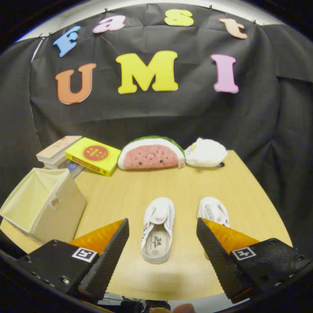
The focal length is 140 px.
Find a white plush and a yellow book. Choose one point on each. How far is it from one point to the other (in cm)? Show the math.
White plush: pixel (205, 152), depth ≈ 58.9 cm
Yellow book: pixel (93, 155), depth ≈ 60.7 cm
Gap across the image ≈ 51.8 cm
Depth gap = 60.7 − 58.9 = 1.8 cm
Total distance = √(gap across the image² + depth gap²) = √(51.8² + 1.8²) = 51.8 cm
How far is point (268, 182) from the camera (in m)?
0.837
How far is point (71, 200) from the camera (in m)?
0.348
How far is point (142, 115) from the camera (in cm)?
77.6
